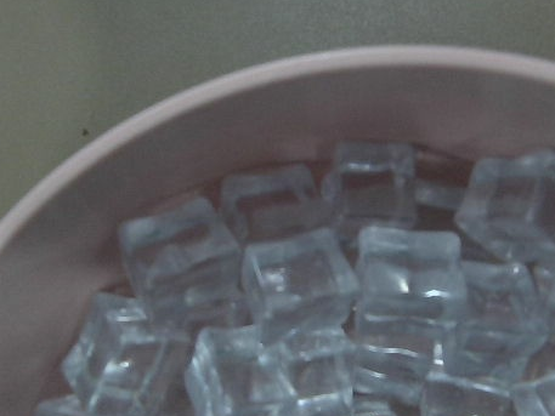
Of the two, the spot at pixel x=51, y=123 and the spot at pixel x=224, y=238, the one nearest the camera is the spot at pixel x=224, y=238.
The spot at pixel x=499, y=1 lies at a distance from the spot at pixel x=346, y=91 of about 6 cm.
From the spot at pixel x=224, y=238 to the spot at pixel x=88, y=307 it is 6 cm.
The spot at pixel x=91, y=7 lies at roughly 22 cm from the camera.
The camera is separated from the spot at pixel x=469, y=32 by 19 cm.
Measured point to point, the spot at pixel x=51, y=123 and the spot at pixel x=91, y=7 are 5 cm apart.
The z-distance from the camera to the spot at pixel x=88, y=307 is 20 cm.
